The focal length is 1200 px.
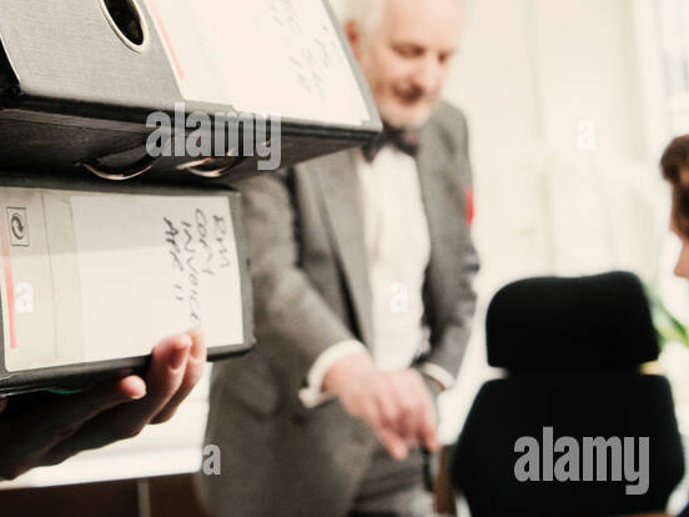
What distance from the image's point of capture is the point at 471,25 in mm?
3853

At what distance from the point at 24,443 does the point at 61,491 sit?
9.48 feet

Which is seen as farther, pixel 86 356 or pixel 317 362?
pixel 317 362

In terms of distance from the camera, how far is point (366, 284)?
6.57 ft

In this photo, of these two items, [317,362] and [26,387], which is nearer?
[26,387]

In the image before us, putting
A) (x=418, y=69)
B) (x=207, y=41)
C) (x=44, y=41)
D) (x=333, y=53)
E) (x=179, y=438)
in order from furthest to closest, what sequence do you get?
(x=179, y=438)
(x=418, y=69)
(x=333, y=53)
(x=207, y=41)
(x=44, y=41)

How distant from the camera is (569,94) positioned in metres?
4.00

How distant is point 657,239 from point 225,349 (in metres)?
3.69

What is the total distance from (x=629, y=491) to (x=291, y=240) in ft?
2.73

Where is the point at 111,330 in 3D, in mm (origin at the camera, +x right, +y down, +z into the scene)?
(-75, 23, 381)

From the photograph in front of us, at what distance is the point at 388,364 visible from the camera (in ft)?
6.73

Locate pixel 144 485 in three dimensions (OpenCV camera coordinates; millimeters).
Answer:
(-551, 621, 3292)

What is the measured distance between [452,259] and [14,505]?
1607 mm

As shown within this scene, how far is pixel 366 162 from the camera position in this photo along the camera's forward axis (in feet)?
6.76

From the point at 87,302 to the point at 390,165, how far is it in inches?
69.3

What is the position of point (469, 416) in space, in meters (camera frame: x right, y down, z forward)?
(0.23, 0.30, 2.34)

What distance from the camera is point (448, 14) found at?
2.10 m

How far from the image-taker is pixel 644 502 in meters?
2.27

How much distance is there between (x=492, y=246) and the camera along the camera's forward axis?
3.91 m

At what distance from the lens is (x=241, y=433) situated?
1.93 meters

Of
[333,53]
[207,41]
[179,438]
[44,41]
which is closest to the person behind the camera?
[44,41]

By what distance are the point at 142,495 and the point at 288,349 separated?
1.65 metres

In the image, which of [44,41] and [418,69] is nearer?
[44,41]
